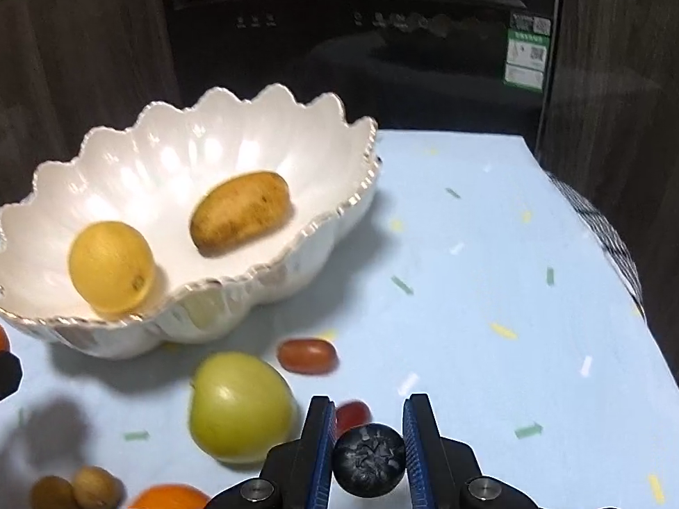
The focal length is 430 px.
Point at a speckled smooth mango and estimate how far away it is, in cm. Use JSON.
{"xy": [247, 207], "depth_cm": 26.5}
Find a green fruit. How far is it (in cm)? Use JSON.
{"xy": [243, 407], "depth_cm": 15.8}
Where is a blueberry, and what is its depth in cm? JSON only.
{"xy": [367, 461], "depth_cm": 10.8}
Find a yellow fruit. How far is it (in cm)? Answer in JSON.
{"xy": [112, 270], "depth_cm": 20.9}
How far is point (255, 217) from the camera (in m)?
0.268
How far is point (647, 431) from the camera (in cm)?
17.2
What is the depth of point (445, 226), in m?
0.299
